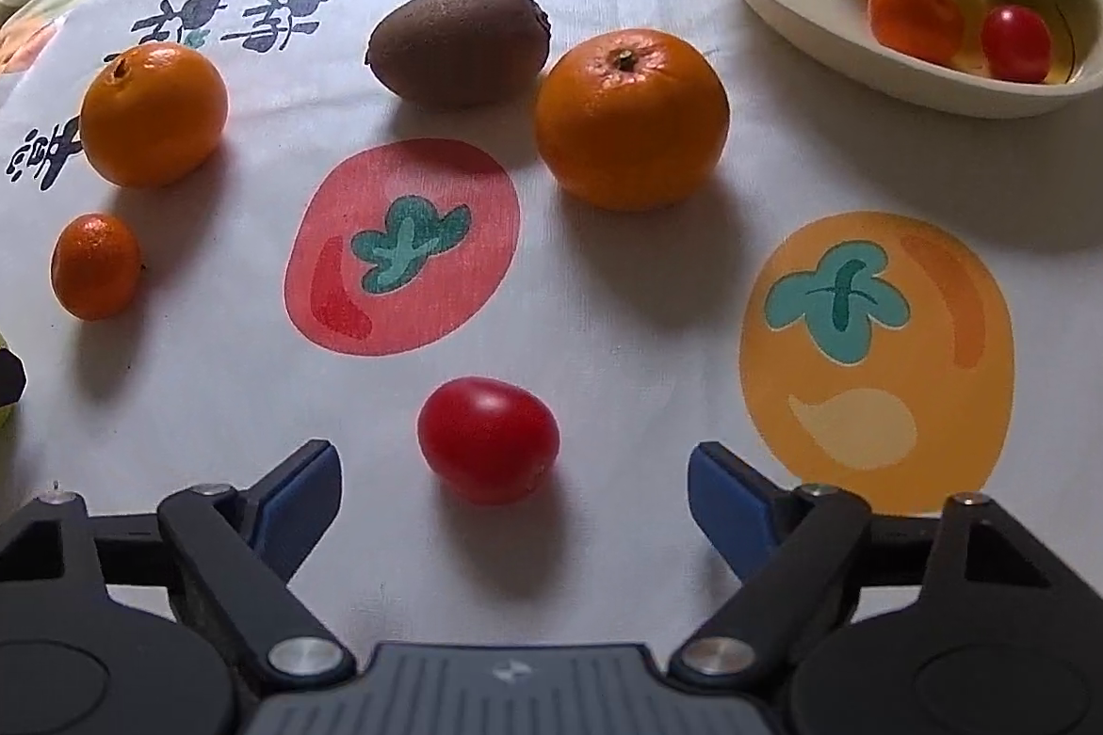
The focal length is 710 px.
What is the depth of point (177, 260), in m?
0.236
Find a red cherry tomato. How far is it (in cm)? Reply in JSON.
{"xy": [489, 439], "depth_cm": 16.0}
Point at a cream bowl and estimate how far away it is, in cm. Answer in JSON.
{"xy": [784, 10], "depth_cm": 21.3}
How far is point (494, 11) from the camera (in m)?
0.233
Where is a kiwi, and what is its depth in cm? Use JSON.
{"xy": [459, 40], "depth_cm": 23.2}
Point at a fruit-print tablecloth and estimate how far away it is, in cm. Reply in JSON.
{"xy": [689, 311], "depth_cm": 19.7}
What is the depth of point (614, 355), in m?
0.193
